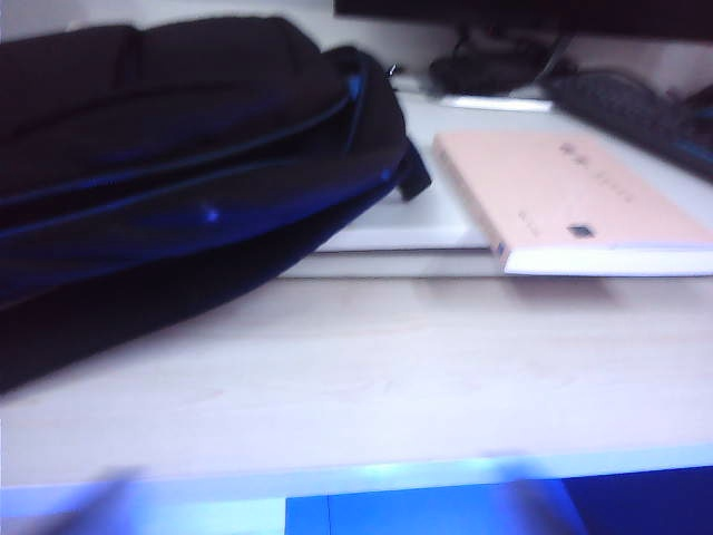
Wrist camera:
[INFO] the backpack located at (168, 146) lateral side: left
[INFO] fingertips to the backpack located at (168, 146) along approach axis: 6.9 in
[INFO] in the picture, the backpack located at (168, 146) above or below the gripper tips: above
